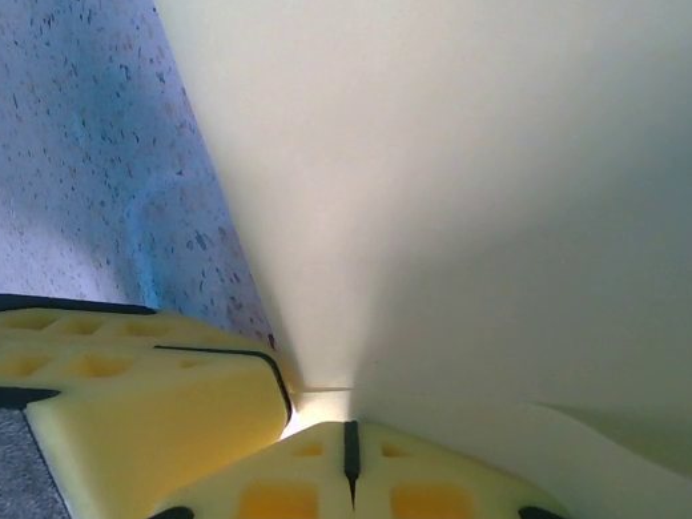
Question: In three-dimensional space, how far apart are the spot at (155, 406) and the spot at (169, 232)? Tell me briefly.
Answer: I'd say 6.0 cm.

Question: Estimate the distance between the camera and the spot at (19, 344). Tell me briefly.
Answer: Roughly 9.2 cm.

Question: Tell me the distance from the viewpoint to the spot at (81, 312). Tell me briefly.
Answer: It's roughly 11.3 cm from the lens.

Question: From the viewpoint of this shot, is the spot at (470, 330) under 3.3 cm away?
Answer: No.

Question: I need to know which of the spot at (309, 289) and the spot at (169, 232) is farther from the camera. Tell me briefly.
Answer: Farther: the spot at (169, 232)

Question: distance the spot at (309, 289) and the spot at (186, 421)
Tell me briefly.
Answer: Approximately 3.0 cm.

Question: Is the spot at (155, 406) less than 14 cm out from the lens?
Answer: Yes.

